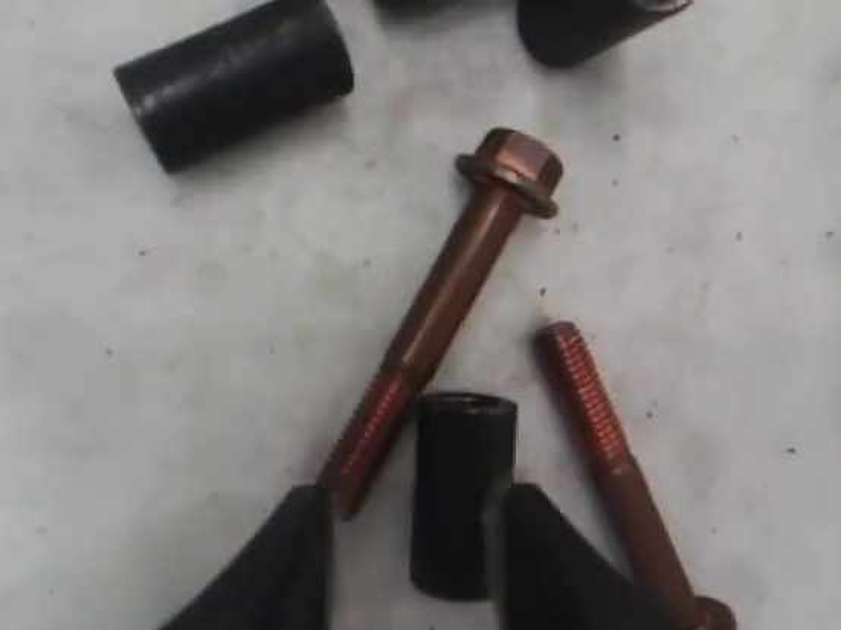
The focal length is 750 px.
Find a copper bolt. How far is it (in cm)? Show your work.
Location: (513, 171)
Edges: (345, 428), (536, 140)
Apparent size = sqrt((536 - 345)**2 + (428 - 140)**2) = 346 px
Physical size ~ 6.0 cm
Distance = focal length * physical size / apparent size = 750 * 6.0 / 346 = 13.0 cm
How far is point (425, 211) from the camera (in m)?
0.139
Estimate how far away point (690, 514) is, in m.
0.160
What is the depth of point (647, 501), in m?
0.146
